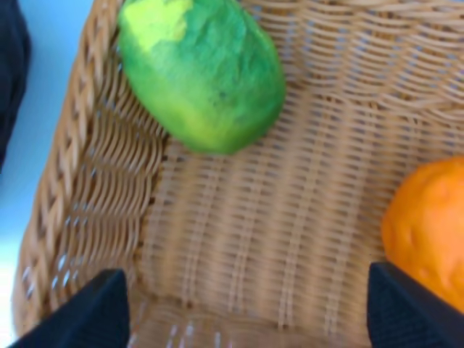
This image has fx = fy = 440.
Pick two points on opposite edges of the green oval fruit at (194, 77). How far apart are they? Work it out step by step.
Actual size ≈ 6.5 cm
Edge pixels: (127, 77), (283, 77)
Apparent size = 283 - 127 = 156 px
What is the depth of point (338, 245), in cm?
22.1
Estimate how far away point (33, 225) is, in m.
0.170
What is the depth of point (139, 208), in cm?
21.8
